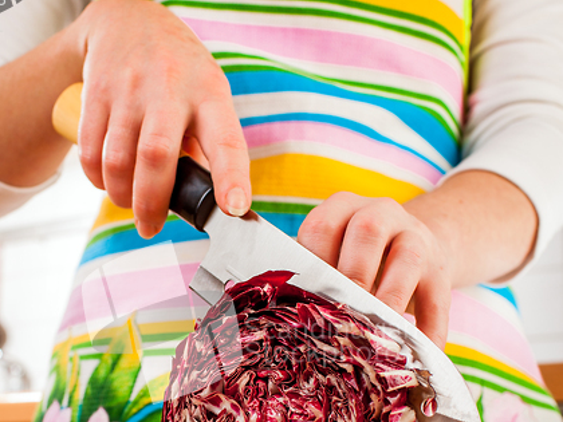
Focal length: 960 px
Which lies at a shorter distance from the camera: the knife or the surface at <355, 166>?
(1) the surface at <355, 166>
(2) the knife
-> 2
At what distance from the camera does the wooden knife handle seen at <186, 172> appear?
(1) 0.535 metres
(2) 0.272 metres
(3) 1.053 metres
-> 1
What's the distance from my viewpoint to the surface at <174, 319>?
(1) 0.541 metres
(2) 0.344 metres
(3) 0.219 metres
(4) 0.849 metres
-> 1
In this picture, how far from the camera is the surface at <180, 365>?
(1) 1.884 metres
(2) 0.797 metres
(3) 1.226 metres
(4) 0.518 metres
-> 4
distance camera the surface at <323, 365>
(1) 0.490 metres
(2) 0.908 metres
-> 1
